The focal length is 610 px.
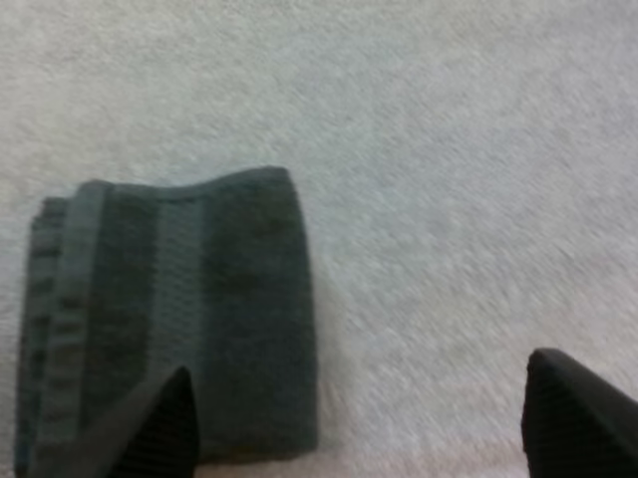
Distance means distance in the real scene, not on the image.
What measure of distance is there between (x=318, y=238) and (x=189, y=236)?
0.077 meters

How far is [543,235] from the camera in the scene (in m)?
0.368

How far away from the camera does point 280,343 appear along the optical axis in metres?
0.301

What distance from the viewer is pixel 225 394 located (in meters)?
0.295

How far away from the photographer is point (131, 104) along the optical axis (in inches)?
14.87

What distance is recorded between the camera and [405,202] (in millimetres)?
369

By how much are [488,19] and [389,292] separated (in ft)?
0.657

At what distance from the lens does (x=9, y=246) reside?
13.73 inches

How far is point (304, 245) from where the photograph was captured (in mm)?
317

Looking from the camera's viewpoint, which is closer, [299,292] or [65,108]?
[299,292]

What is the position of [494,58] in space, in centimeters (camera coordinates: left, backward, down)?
(-10.7, -40.0, -12.6)

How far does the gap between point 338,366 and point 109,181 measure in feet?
0.572

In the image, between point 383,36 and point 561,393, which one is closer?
point 561,393

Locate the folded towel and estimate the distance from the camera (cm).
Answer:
(169, 308), 31.0 cm

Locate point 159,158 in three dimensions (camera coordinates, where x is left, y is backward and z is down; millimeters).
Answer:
(105, -369, -55)

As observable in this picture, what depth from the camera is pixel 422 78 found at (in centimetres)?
39.3

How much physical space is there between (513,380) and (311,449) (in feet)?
0.403

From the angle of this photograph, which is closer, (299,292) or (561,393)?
(561,393)
